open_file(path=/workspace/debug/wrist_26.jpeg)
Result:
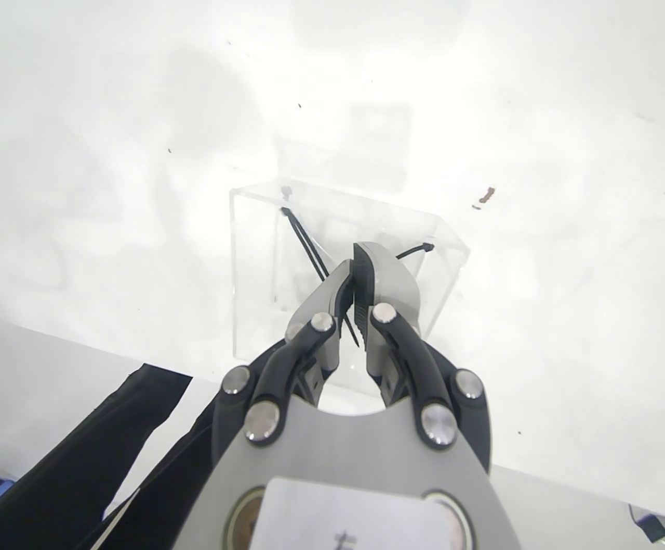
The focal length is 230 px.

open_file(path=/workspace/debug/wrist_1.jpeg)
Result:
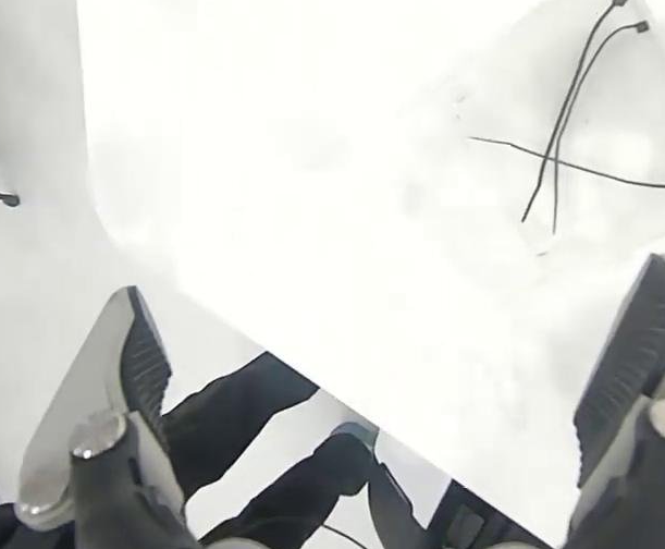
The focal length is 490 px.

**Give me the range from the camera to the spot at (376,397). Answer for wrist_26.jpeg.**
187 millimetres

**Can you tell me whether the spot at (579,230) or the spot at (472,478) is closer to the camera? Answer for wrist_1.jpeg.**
the spot at (579,230)

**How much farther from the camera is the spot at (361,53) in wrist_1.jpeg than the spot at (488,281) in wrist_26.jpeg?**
111 millimetres

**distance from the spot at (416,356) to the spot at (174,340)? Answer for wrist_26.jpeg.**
207 millimetres

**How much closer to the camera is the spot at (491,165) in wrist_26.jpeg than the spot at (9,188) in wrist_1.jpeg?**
2020 millimetres

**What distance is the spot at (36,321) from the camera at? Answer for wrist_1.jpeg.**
2437 millimetres

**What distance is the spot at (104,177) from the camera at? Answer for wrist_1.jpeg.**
427 millimetres

